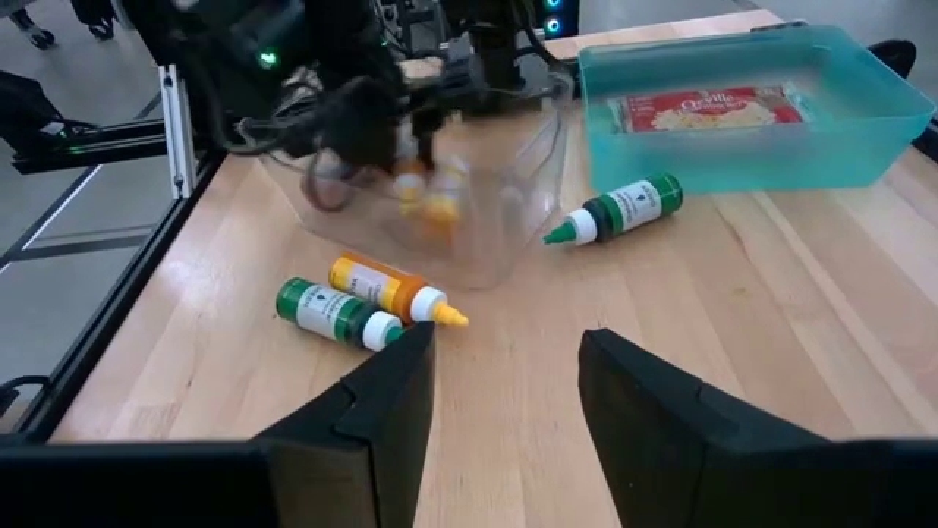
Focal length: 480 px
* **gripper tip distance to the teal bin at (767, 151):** 374 mm
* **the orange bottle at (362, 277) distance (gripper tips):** 265 mm
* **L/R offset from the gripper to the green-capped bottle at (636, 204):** Right 124 mm
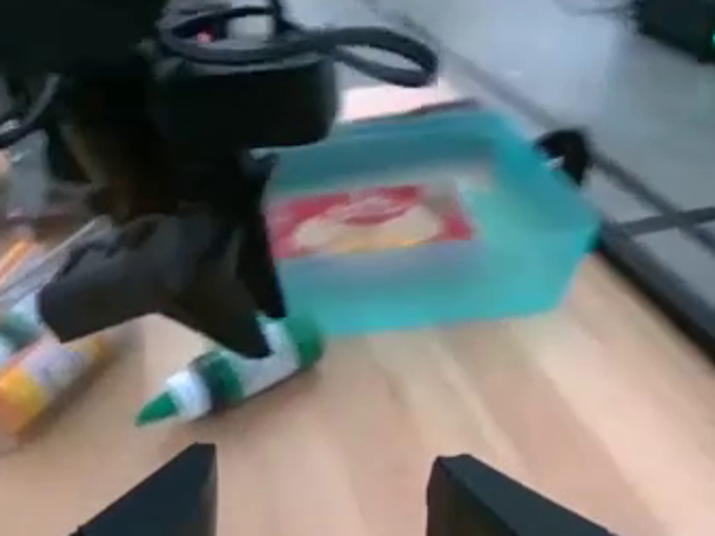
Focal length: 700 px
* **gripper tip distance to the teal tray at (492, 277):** 363 mm
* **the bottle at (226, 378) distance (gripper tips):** 289 mm
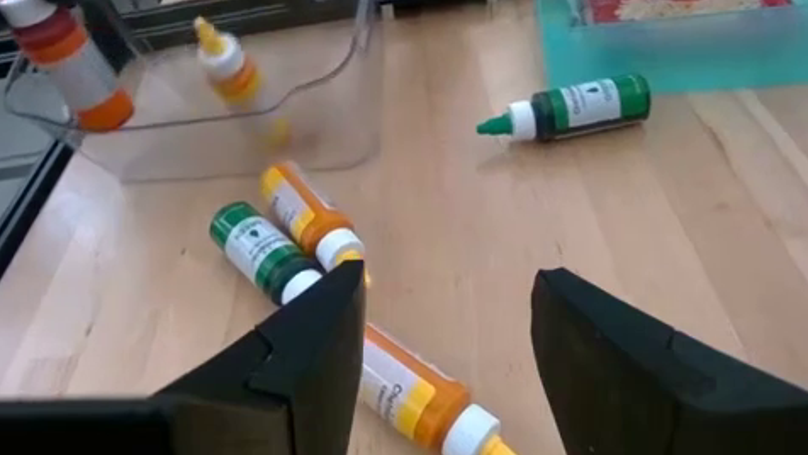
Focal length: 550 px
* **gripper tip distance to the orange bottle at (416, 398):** 162 mm
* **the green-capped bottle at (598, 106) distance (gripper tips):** 305 mm
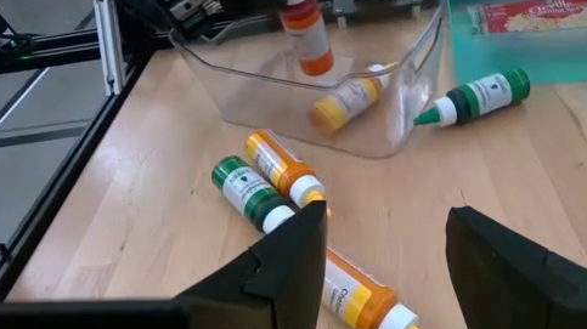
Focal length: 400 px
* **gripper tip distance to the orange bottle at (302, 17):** 256 mm
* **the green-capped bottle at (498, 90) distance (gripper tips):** 308 mm
